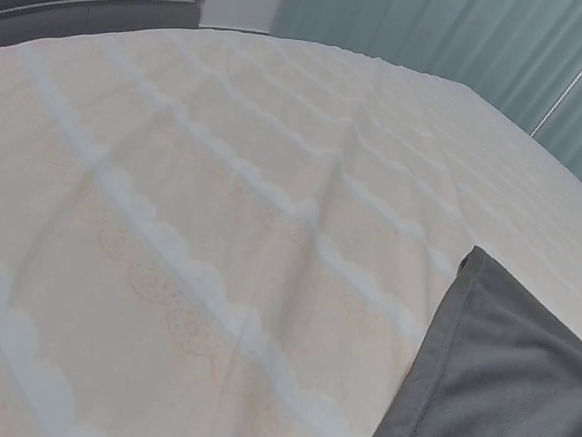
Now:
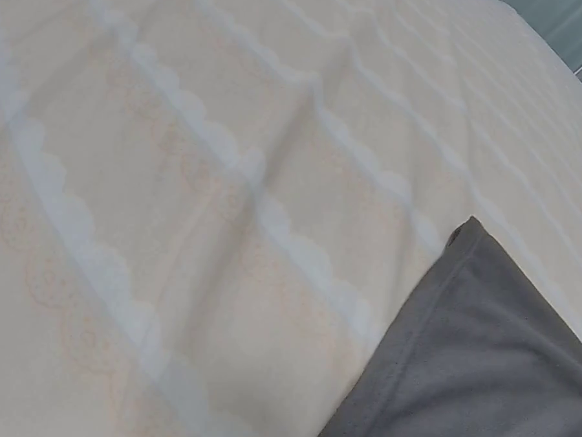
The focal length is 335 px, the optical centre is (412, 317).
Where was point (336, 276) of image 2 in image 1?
[382, 291]
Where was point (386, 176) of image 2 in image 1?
[403, 222]
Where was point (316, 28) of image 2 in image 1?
[325, 114]
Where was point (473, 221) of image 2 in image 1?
[476, 249]
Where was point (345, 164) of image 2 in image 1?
[371, 213]
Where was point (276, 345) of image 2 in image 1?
[346, 338]
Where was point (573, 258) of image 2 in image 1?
[560, 281]
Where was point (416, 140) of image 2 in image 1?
[419, 196]
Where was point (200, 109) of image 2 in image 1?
[256, 171]
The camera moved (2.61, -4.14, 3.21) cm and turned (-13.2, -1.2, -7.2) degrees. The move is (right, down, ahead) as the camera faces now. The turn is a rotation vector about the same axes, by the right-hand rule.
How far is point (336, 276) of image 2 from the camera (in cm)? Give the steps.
Match in image 1: (382, 291)
Lens distortion: small
With the camera's turn undone = (382, 291) rotated by (13.2, 1.2, 7.2) degrees = (396, 207)
Parallax in y = 207 - 276 = -69 px
Pixels from centre = 207 - 317 = -110 px
Depth = (focal length * move down - pixels from centre * move ahead) / parallax = (335 * (-4.14) - (-110) * 3.21) / (-69) = (-1386.9 - (-353.1)) / (-69) = -1033.8 / (-69) = 15.0 cm
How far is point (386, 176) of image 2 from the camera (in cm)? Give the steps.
Match in image 1: (403, 222)
Lens distortion: too large to triangulate
Depth by eye ~ 19.2 cm
